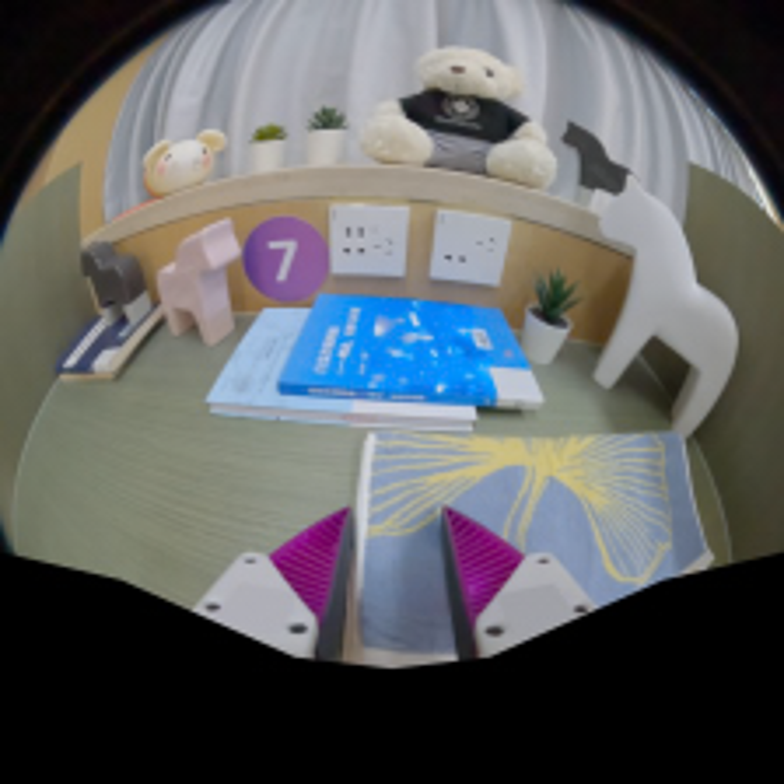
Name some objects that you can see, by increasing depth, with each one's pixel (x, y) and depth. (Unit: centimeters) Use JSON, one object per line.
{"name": "light blue book", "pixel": [617, 512], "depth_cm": 18.2}
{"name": "light blue book", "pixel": [246, 386], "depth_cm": 26.5}
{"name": "pink animal figurine", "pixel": [190, 288], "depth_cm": 28.4}
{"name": "blue book", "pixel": [348, 348], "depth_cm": 29.5}
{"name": "small potted succulent", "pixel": [547, 327], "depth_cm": 31.0}
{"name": "white power socket", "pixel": [467, 246], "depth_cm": 32.0}
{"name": "white power socket", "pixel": [365, 239], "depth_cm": 32.0}
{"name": "purple round sticker", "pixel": [285, 260], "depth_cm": 34.3}

